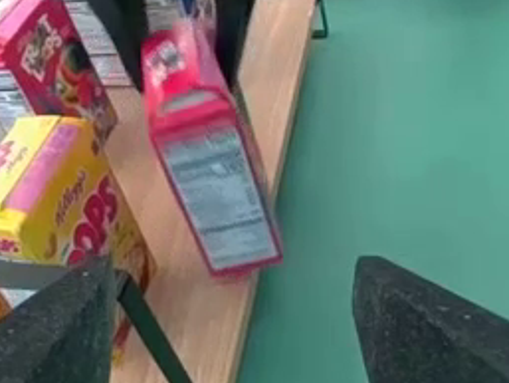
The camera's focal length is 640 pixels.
Hey, how wide's the red box located at 201,131 in meters? Roughly is fine. Tell me briefly.
Looks like 0.04 m.
Tell me the distance between the camera and the red box located at 201,131. I need it in meters. Roughly is fine. Tell me briefly.
0.28 m from the camera.
Check the length of the red box located at 201,131. I need it in meters. Roughly is fine. Tell me briefly.
It's 0.13 m long.
